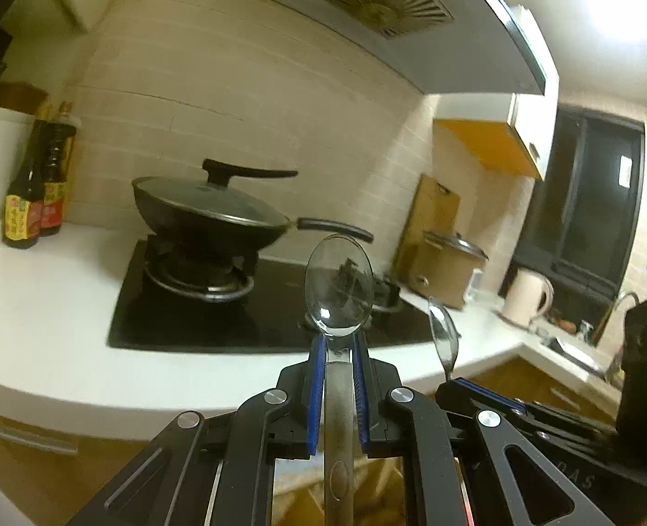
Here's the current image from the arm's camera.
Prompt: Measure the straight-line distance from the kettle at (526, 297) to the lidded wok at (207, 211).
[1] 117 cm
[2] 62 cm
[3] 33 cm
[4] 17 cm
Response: 1

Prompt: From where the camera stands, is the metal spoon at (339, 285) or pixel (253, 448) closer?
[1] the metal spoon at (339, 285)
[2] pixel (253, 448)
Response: 2

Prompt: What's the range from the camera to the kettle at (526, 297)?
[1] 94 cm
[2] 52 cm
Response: 1

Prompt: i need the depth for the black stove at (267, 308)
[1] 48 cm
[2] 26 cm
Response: 1

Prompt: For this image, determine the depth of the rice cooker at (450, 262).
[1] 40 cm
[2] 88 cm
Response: 2

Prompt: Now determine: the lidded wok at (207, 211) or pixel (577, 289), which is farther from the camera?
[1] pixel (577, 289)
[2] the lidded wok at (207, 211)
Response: 1

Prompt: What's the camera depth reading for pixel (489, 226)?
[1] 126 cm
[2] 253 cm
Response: 1

